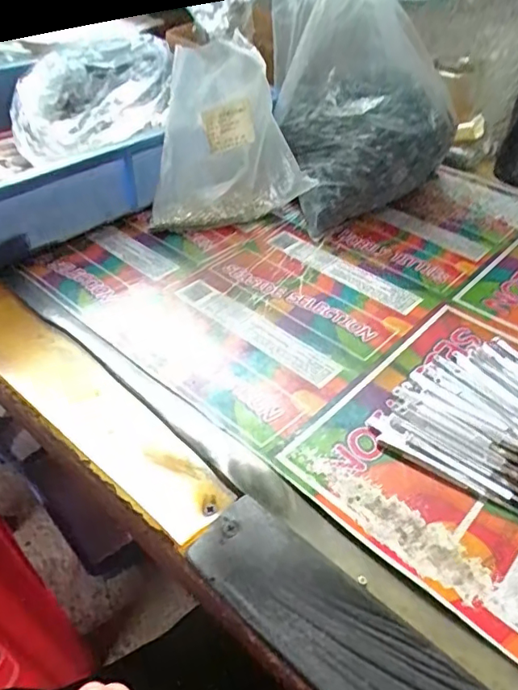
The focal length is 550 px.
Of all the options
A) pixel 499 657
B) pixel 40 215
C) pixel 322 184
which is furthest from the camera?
pixel 322 184

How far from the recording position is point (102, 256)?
0.49m

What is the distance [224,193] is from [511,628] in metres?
0.41

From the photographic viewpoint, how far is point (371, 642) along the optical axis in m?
0.26

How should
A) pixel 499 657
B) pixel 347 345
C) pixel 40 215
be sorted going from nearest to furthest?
pixel 499 657 → pixel 347 345 → pixel 40 215

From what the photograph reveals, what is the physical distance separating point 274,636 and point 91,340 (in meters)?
0.25

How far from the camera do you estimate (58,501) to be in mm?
894

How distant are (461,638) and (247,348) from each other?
22.6cm

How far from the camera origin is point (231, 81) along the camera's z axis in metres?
0.48

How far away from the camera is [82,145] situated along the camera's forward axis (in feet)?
1.95

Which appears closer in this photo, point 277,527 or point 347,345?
point 277,527

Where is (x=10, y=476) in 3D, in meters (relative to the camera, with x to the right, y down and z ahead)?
(-0.482, 0.256, 1.063)

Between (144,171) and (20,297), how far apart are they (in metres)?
0.17

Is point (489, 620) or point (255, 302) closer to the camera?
point (489, 620)

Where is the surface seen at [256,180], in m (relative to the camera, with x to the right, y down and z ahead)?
(-0.002, -0.158, 0.525)

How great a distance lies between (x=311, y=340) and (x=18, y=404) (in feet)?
0.71

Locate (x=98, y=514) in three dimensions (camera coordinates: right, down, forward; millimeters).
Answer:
(-254, 268, 866)

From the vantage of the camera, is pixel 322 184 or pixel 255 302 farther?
pixel 322 184

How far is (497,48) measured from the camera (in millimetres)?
613

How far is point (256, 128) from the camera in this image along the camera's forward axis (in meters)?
0.49

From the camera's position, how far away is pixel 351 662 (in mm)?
250

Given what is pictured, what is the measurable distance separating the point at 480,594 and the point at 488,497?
0.195ft

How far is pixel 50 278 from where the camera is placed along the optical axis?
471 millimetres
